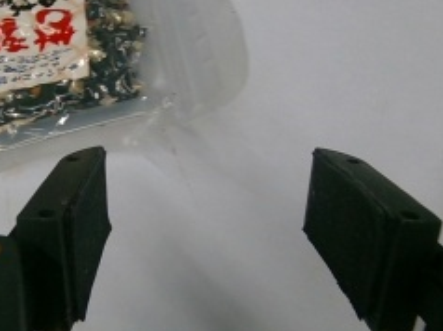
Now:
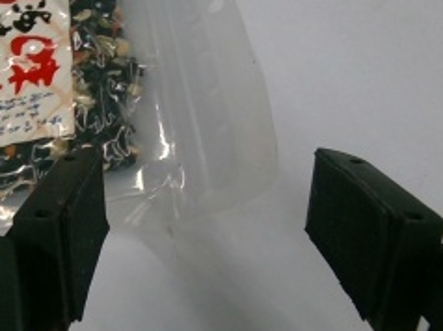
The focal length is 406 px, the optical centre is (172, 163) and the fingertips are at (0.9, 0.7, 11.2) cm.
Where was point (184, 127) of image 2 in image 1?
[178, 70]
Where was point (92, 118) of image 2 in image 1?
[103, 65]
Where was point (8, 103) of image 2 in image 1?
[34, 58]
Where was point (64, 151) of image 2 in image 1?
[80, 89]
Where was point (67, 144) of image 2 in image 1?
[83, 83]
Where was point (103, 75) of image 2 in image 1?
[111, 35]
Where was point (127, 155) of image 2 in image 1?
[132, 91]
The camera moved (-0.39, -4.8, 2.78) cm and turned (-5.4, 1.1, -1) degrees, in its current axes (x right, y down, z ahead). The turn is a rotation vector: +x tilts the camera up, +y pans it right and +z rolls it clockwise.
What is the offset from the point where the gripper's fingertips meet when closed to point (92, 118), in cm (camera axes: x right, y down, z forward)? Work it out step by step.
Same point in image 1: (103, 65)
Lens distortion: small
With the camera's turn undone = (103, 65) rotated by (5.4, -1.1, 1) degrees = (95, 22)
Shift in y = 22 − 118 = -96 px
Pixels from centre = 22 − 163 = -141 px
Depth = (focal length × move down − pixels from centre × move ahead) / shift = (406 × (-4.8) − (-141) × 2.78) / (-96) = (-1948.8 − (-391.98)) / (-96) = -1556.82 / (-96) = 16.2 cm
Right of the camera = (x − centre x) × depth / focal length = (92 − 172) × 16.2 / 406 = -3.2 cm
Down from the camera = (y − centre y) × depth / focal length = (118 − 163) × 16.2 / 406 = -1.8 cm
Offset = (right, down, depth) − fingertips = (-3.2, -1.8, 16.2) − (0.9, 0.7, 11.2) = (-4.1, -2.5, 5.0) cm
If I closed now, would that point be between the fingertips? no
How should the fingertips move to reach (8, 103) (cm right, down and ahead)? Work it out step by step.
Same point in image 1: (34, 58)
Lens distortion: small
With the camera's turn undone = (34, 58) rotated by (5.4, -1.1, 1) degrees = (23, 13)
Shift in y = 13 − 103 = -90 px
Pixels from centre = 13 − 163 = -150 px
Depth = (focal length × move down − pixels from centre × move ahead) / shift = (406 × (-4.8) − (-150) × 2.78) / (-90) = (-1948.8 − (-417)) / (-90) = -1531.8 / (-90) = 17.0 cm
Right of the camera = (x − centre x) × depth / focal length = (8 − 172) × 17.0 / 406 = -6.9 cm
Down from the camera = (y − centre y) × depth / focal length = (103 − 163) × 17.0 / 406 = -2.5 cm
Offset = (right, down, depth) − fingertips = (-6.9, -2.5, 17.0) − (0.9, 0.7, 11.2) = (-7.8, -3.2, 5.8) cm
If I closed now, would that point be between the fingertips? no
